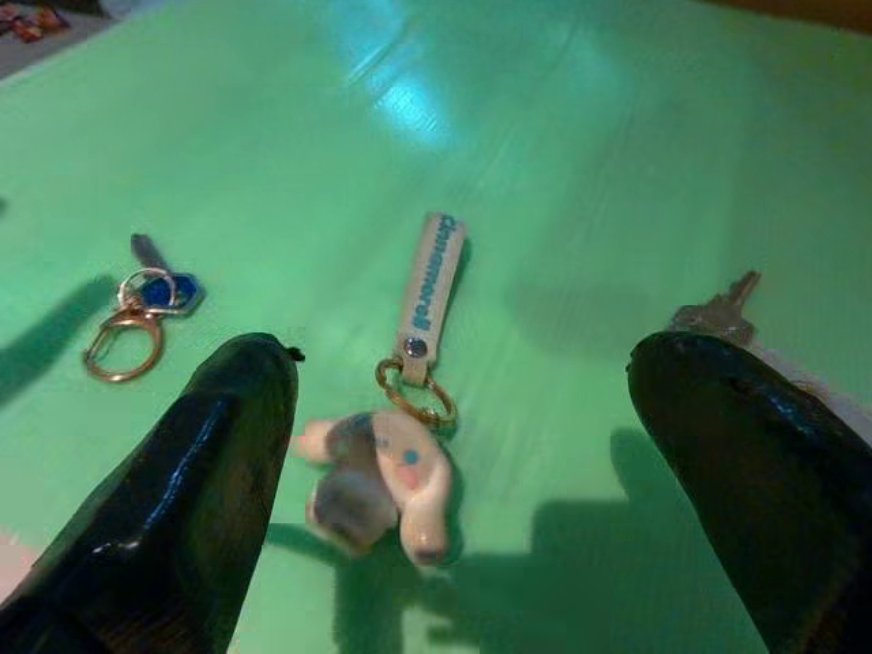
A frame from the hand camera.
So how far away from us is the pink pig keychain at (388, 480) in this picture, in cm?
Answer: Maybe 14.1 centimetres.
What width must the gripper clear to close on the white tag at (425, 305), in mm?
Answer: Best guess: 14 millimetres.
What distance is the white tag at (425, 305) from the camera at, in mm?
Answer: It's roughly 187 millimetres from the lens.
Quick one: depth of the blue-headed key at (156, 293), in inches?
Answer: It's roughly 7.4 inches from the lens.
